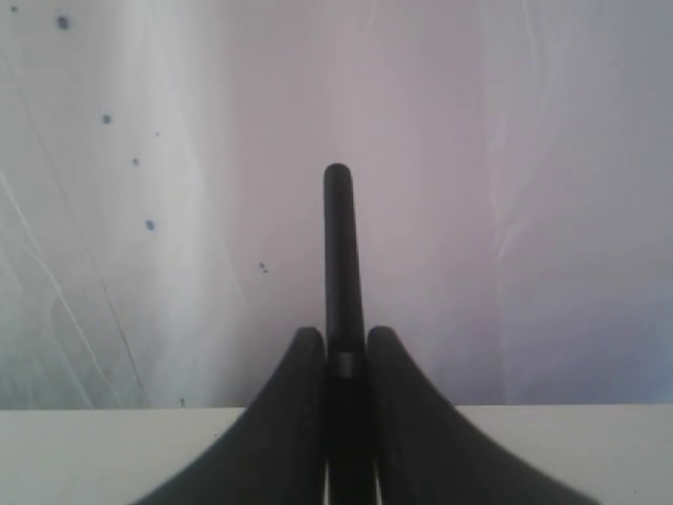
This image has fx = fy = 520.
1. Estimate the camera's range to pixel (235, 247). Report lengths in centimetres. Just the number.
49.6
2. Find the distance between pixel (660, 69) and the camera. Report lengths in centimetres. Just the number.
36.9
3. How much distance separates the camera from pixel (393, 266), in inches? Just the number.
18.9
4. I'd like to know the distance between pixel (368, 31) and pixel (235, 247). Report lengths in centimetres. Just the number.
23.2
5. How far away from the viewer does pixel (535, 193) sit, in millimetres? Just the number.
426
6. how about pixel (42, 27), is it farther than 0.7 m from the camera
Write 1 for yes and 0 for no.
0
